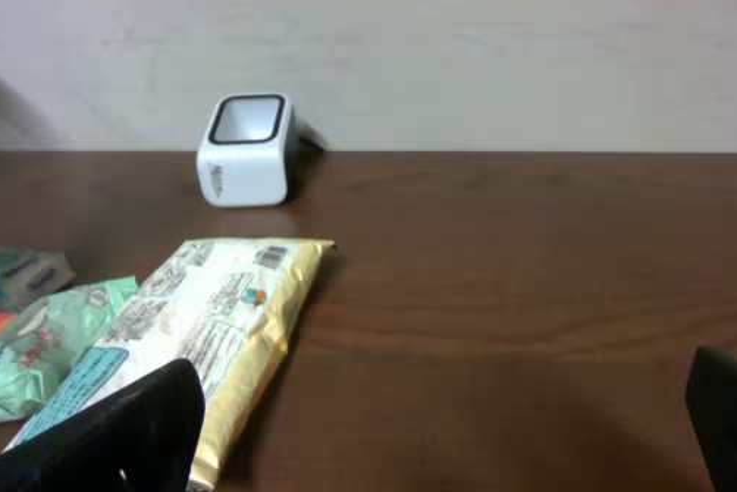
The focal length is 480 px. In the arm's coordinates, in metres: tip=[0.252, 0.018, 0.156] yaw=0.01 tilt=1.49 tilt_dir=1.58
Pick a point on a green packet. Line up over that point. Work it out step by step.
Green packet: pixel (24, 362)
Where the gripper would land: below the picture
Error right in the picture: about -0.243 m
Error up in the picture: about 0.133 m
Picture right, in the arm's axes = (cos(yaw), sin(yaw)) = (cos(0.01), sin(0.01)) = (1.000, 0.010)
Picture up, in the arm's axes = (-sin(yaw), cos(yaw)) = (-0.010, 1.000)
Move = error right * picture right + error up * picture up = -0.243 * (1.000, 0.010) + 0.133 * (-0.010, 1.000) = (-0.244, 0.131) m
New position = tip + move = (0.252, 0.018) + (-0.244, 0.131) = (0.008, 0.149) m
Length of the move = sqrt((-0.244)^2 + 0.131^2) = 0.277 m
Lined up before moving (within 0.02 m)? 0.277 >= 0.02, so no
